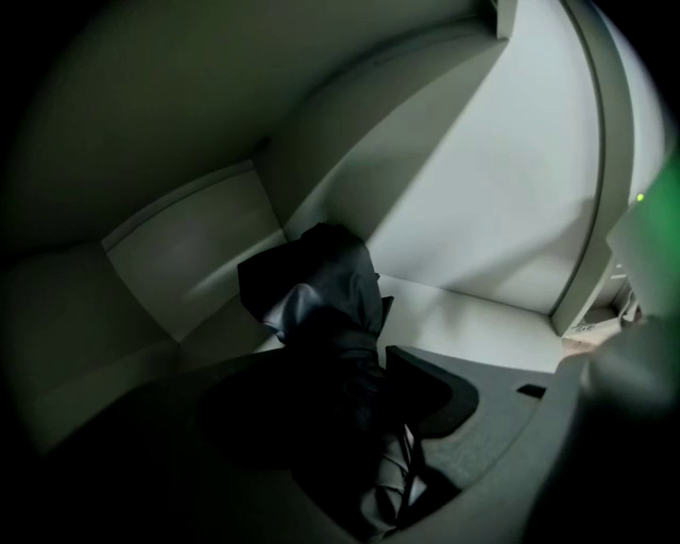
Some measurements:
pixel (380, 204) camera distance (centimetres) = 14.0
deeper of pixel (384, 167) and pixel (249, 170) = pixel (249, 170)
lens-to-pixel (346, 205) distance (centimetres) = 16.7
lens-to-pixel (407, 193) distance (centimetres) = 11.7
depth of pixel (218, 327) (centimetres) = 20.6
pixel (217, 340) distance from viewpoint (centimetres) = 18.3
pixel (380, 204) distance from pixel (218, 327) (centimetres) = 28.0
